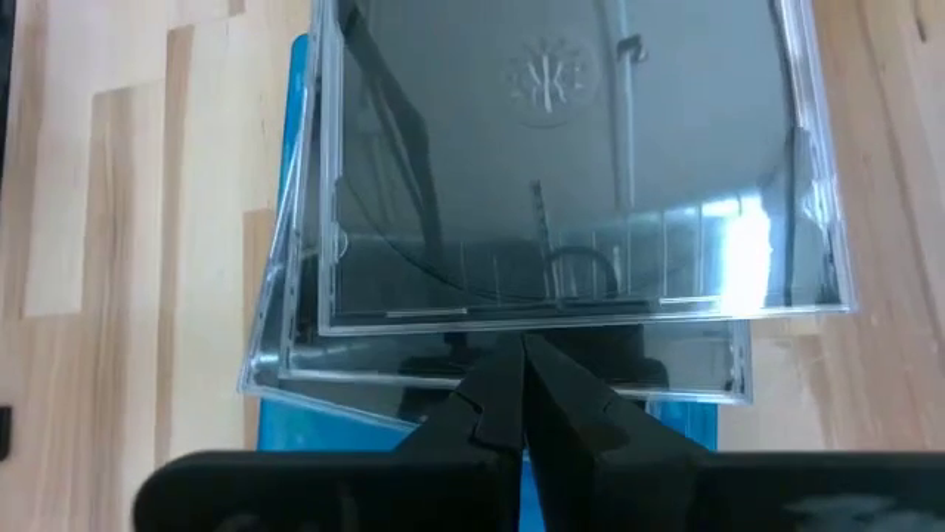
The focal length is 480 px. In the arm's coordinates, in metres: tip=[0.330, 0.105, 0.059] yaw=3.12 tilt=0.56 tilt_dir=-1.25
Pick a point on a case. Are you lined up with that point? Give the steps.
Case: at (576, 148)
Going straight down, the gripper lands at: (542, 350)
Gap right in the picture: about 0.014 m
Gap up in the picture: about 0.048 m
Picture right, in the arm's axes = (cos(yaw), sin(yaw)) = (cos(3.12), sin(3.12)) = (-1.000, 0.022)
Picture up, in the arm's axes = (-sin(yaw), cos(yaw)) = (-0.022, -1.000)
Move = gap right * picture right + gap up * picture up = 0.014 * (-1.000, 0.022) + 0.048 * (-0.022, -1.000) = (-0.015, -0.048) m
Goal = tip + move = (0.330, 0.105) + (-0.015, -0.048) = (0.315, 0.057) m
Length of the move = sqrt((-0.015)^2 + (-0.048)^2) = 0.050 m
Lined up (within 0.02 m)? 0.050 >= 0.02, so no
